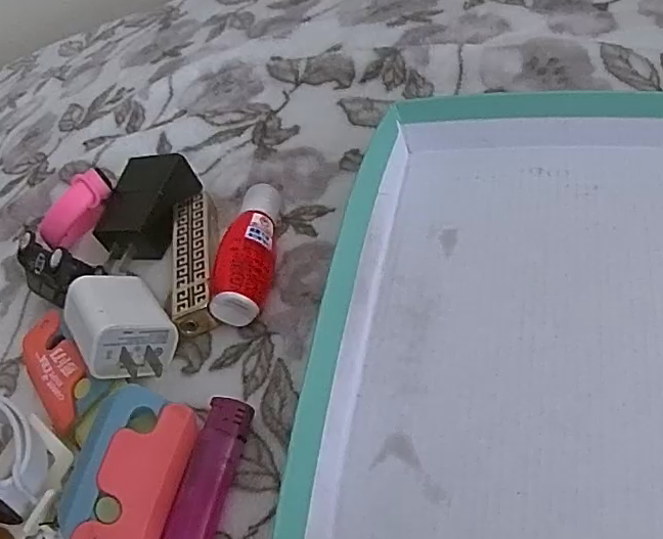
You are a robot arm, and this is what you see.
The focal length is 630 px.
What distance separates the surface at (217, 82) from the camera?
42.6 centimeters
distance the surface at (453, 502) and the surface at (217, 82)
33.4 centimeters
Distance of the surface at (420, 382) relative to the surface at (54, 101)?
47.2 centimeters
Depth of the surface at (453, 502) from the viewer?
19.5 centimeters
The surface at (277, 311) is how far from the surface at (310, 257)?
3.1 centimeters
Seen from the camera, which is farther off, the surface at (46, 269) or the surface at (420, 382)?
the surface at (46, 269)
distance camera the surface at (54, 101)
53.5 centimeters
